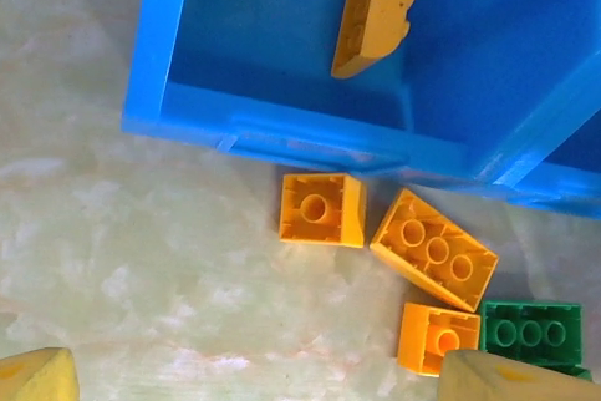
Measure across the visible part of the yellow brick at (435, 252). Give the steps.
Real size ~ 3.6 cm
Edges: (413, 283), (456, 225)
Size in the image = sqrt((456 - 413)**2 + (283 - 225)**2) = 72 px
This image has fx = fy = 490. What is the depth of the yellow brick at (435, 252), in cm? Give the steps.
Depth = focal length * real size / size in the image = 490 * 3.6 / 72 = 24.5 cm
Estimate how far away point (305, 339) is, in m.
0.236
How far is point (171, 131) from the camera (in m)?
0.184
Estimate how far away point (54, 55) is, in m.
0.214
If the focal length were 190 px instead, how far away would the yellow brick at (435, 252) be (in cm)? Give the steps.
Depth = focal length * real size / size in the image = 190 * 3.6 / 72 = 9.5 cm
